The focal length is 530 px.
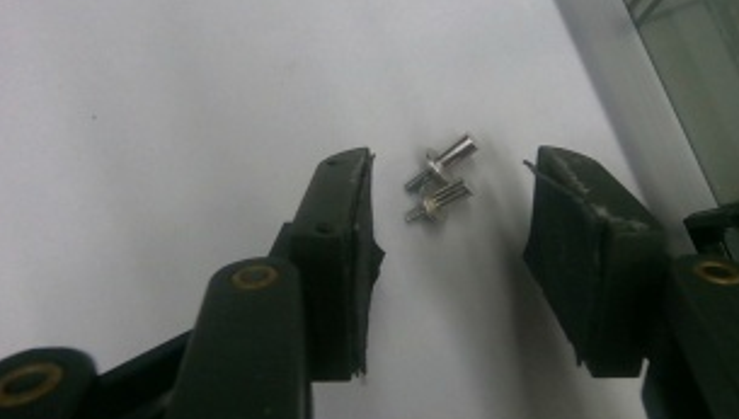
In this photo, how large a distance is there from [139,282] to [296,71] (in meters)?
0.062

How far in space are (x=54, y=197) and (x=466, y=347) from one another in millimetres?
104

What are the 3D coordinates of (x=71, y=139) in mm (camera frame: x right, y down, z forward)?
(-71, -17, 133)

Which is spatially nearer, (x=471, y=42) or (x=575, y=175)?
(x=575, y=175)

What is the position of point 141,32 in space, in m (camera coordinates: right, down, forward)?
(-0.055, -0.043, 0.132)

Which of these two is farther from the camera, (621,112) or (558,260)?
(621,112)

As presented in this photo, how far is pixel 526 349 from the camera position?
0.375ft

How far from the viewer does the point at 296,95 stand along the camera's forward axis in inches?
4.93

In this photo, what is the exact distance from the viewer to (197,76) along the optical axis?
12.9 cm

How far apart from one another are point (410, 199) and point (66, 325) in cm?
8.6

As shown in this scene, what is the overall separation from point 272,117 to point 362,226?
50mm

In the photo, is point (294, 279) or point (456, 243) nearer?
point (294, 279)

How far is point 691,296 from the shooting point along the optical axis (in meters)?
0.061

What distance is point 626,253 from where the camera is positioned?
68mm

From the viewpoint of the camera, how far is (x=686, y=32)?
0.112 metres

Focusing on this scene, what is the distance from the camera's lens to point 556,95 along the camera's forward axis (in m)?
0.116

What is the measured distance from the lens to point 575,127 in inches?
4.54

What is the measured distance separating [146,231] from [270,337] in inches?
3.02

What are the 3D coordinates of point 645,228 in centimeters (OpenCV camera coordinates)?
(3.7, 0.3, 6.8)

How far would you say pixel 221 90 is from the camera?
128 millimetres

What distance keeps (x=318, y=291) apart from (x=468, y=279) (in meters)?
0.049
